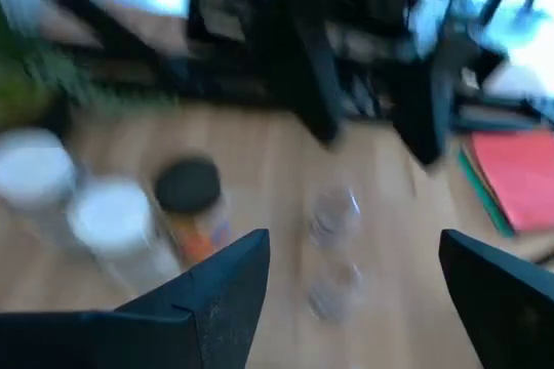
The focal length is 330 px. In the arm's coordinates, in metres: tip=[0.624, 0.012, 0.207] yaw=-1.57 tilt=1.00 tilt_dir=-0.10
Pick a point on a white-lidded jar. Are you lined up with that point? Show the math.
White-lidded jar: at (115, 227)
Spot straight below the gripper: (297, 354)
Error right in the image: about -0.127 m
Error up in the image: about 0.051 m
Image right, in the arm's axes = (cos(yaw), sin(yaw)) = (cos(-1.57), sin(-1.57)) = (0.001, -1.000)
Image up, in the arm's axes = (-sin(yaw), cos(yaw)) = (1.000, 0.001)
Move = error right * image right + error up * image up = -0.127 * (0.001, -1.000) + 0.051 * (1.000, 0.001) = (0.051, 0.127) m
New position = tip + move = (0.624, 0.012) + (0.051, 0.127) = (0.675, 0.139) m
Distance to move = sqrt(0.051^2 + 0.127^2) = 0.137 m
Lined up (within 0.02 m)? 0.137 >= 0.02, so no
